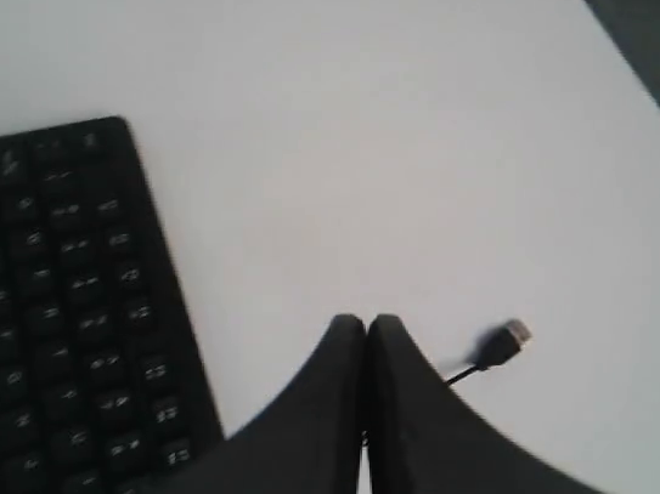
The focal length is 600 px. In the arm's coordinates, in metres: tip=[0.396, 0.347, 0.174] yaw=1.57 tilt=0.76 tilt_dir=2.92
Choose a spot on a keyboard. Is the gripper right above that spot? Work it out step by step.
Keyboard: pixel (69, 319)
Going straight down, the gripper lands at: (270, 431)
Offset right in the picture ~ -0.094 m
Offset up in the picture ~ 0.044 m
Picture right, in the arm's axes = (cos(yaw), sin(yaw)) = (cos(1.57), sin(1.57)) = (0.001, 1.000)
Picture up, in the arm's axes = (-sin(yaw), cos(yaw)) = (-1.000, 0.001)
Move = offset right * picture right + offset up * picture up = -0.094 * (0.001, 1.000) + 0.044 * (-1.000, 0.001) = (-0.044, -0.094) m
Goal = tip + move = (0.396, 0.347) + (-0.044, -0.094) = (0.352, 0.253) m
Length of the move = sqrt((-0.044)**2 + (-0.094)**2) = 0.104 m
Lined up (within 0.02 m)? 0.104 >= 0.02, so no
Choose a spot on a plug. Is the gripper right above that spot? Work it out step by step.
Plug: pixel (506, 345)
Going straight down, the gripper lands at: (270, 431)
Offset right in the picture ~ 0.124 m
Offset up in the picture ~ 0.047 m
Picture right, in the arm's axes = (cos(yaw), sin(yaw)) = (cos(1.57), sin(1.57)) = (0.001, 1.000)
Picture up, in the arm's axes = (-sin(yaw), cos(yaw)) = (-1.000, 0.001)
Move = offset right * picture right + offset up * picture up = 0.124 * (0.001, 1.000) + 0.047 * (-1.000, 0.001) = (-0.047, 0.124) m
Goal = tip + move = (0.396, 0.347) + (-0.047, 0.124) = (0.349, 0.471) m
Length of the move = sqrt((-0.047)**2 + 0.124**2) = 0.133 m
Lined up (within 0.02 m)? 0.133 >= 0.02, so no
